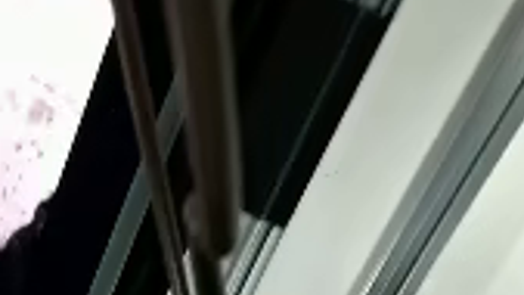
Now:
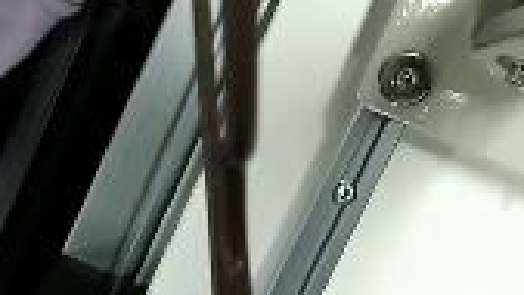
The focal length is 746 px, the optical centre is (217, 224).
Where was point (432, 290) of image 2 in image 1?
out of view
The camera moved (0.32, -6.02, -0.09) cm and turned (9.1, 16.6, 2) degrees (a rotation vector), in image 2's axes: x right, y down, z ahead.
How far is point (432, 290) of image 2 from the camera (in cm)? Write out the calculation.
In image 1: out of view, so can't triangulate
Depth by eye ≈ 30.3 cm
